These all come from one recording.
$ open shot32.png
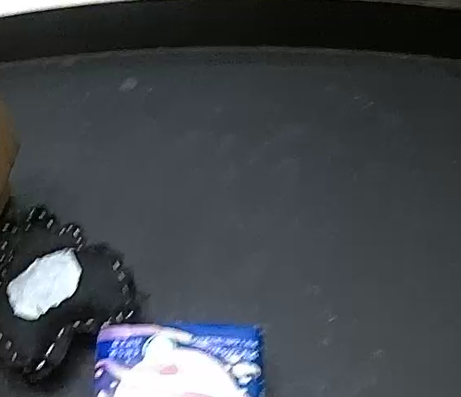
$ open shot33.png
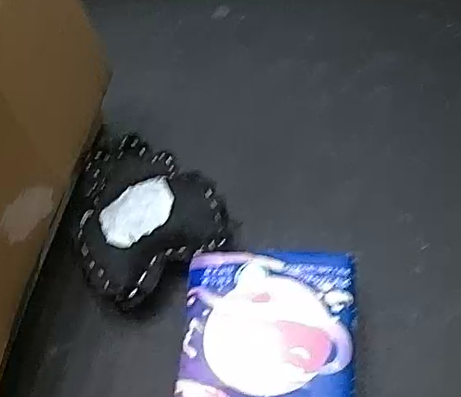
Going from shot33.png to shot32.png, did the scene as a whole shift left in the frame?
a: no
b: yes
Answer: b
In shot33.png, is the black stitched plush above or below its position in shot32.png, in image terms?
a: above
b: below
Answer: a
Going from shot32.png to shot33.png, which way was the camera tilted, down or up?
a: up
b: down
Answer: b
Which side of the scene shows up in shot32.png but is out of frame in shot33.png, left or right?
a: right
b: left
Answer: a
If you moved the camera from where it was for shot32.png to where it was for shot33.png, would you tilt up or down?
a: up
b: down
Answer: b
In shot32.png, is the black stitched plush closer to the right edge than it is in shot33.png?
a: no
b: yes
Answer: a
